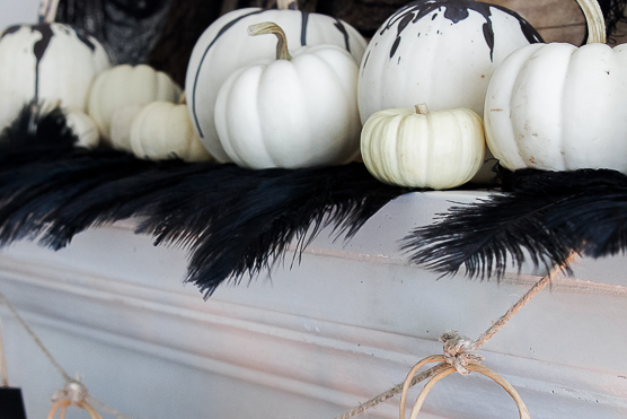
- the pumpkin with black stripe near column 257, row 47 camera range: 0.76 m
